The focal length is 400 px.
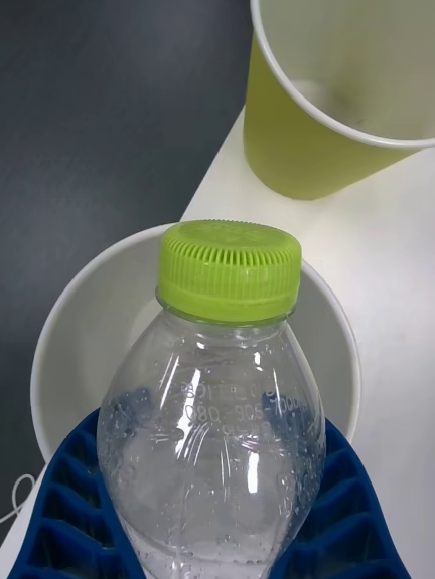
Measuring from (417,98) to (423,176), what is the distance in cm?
16.3

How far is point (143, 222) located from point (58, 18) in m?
0.747

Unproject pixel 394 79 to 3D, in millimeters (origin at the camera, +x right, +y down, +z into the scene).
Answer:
(181, -215, 399)

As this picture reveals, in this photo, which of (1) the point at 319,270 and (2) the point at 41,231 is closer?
(1) the point at 319,270

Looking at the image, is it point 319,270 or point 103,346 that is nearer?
point 103,346

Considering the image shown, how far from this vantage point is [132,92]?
4.180 feet

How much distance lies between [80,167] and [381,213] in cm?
105.2

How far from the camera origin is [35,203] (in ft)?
4.135

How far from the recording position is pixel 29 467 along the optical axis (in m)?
1.233

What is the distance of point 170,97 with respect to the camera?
4.192 feet

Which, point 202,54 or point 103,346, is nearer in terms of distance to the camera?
point 103,346

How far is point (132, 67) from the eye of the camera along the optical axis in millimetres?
1275

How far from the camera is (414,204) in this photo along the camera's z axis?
50.7cm

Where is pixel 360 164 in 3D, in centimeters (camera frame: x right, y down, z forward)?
(11.4, -10.0, 31.4)

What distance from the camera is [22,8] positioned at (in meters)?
1.276

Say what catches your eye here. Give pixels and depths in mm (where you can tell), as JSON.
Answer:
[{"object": "plastic bottle", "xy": [223, 398]}, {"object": "gray bin", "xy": [60, 338], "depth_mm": 257}]

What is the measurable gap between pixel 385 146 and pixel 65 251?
45.82 inches

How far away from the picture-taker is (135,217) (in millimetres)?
1273
